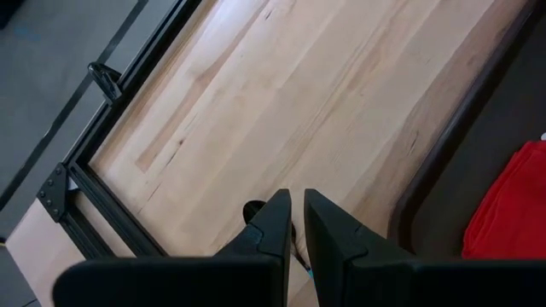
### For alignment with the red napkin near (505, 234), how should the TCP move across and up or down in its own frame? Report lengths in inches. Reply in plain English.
In the end effector's frame, pointing the fingers straight at the red napkin near (505, 234) calls for a shift of 7.4 in to the right and 3.5 in down.

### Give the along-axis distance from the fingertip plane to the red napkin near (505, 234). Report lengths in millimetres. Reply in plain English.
The axial distance from the jaws to the red napkin near (505, 234) is 102 mm.

